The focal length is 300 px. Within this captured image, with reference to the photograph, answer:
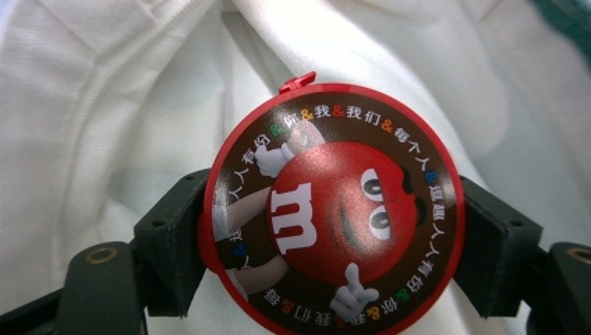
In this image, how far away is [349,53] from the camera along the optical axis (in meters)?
0.121

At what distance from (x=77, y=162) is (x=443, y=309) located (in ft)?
0.463

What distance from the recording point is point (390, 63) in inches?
4.71

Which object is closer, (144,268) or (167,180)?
(144,268)

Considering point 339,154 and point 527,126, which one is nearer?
point 339,154

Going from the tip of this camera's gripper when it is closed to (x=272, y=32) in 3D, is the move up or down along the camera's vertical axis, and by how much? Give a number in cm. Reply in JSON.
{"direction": "up", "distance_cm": 6.7}

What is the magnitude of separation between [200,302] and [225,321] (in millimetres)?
12

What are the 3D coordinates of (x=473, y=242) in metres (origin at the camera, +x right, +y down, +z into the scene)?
(0.043, 0.018, 0.073)

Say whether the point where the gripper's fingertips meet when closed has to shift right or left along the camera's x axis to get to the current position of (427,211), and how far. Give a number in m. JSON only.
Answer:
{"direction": "right", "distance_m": 0.024}

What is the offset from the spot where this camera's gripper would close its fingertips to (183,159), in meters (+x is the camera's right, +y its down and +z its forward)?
(-0.064, -0.010, 0.037)

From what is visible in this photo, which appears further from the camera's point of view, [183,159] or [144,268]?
[183,159]

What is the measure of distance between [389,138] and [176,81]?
0.121 m

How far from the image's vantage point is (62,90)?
10.1 centimetres

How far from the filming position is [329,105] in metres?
0.077

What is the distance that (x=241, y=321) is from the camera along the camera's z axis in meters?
0.118

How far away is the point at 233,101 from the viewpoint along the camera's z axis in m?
0.170

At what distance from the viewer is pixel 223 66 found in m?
0.171

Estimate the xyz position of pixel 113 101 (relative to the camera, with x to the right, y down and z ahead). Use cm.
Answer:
(-7.3, -2.6, 12.1)

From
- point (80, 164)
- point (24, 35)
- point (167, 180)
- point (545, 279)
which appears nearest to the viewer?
point (545, 279)

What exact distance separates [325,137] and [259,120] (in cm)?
1.7

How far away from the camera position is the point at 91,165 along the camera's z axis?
0.117m

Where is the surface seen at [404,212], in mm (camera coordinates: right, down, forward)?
(27, 11, 75)

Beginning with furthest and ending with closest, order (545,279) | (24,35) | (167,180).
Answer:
(167,180), (24,35), (545,279)

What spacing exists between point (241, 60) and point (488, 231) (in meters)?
0.152

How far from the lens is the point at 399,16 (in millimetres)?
142

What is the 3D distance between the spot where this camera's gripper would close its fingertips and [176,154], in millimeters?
79
